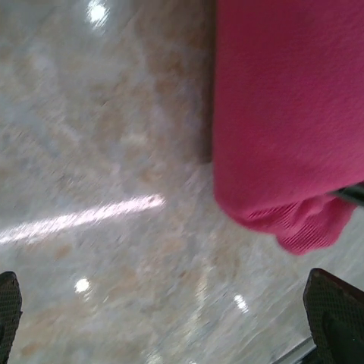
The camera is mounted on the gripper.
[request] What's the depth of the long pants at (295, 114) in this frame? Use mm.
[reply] Approx. 101mm.
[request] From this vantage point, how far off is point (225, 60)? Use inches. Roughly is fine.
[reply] Approx. 4in.
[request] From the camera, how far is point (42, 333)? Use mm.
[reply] Approx. 140mm.
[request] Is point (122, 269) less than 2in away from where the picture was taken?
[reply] No.
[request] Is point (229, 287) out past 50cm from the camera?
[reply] No.
